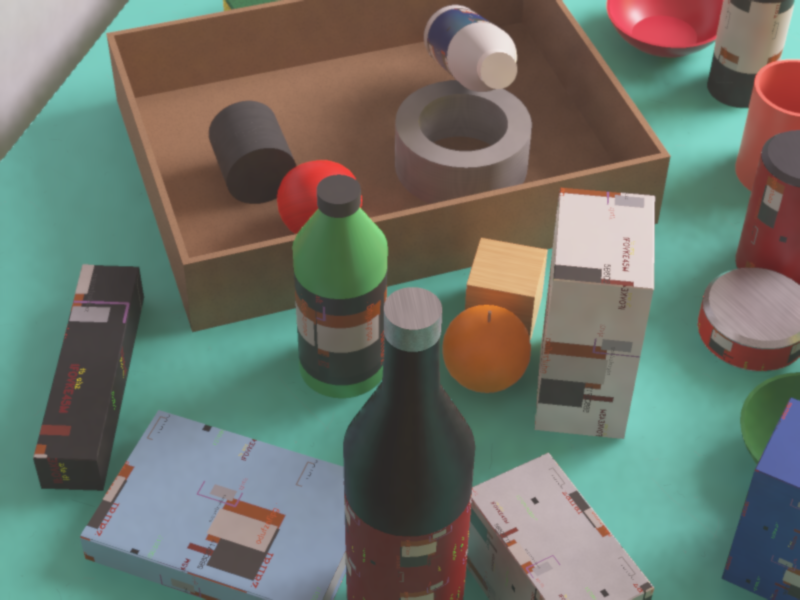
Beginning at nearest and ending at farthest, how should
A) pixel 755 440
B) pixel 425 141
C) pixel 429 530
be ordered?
pixel 429 530 → pixel 755 440 → pixel 425 141

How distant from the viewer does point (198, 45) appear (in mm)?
1337

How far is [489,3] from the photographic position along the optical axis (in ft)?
4.632

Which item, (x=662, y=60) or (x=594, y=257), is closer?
(x=594, y=257)

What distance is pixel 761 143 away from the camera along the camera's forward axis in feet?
4.085

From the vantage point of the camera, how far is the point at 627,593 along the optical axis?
2.995 ft

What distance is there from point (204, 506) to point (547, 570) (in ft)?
0.803

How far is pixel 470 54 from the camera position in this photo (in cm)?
121.8

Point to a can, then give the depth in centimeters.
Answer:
(752, 319), 113.1 centimeters

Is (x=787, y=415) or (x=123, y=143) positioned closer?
(x=787, y=415)

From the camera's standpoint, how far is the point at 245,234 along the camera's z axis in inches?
48.59

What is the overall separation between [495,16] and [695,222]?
0.310 metres

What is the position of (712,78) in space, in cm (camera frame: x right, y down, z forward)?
(28.6, -20.3, 136.3)

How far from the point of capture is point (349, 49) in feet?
4.580

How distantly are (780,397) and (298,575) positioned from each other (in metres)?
0.382

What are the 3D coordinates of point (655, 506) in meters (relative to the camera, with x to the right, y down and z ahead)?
(0.181, 0.146, 1.054)

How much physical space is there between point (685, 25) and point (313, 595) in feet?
2.412

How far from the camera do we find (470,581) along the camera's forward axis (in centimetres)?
100.9
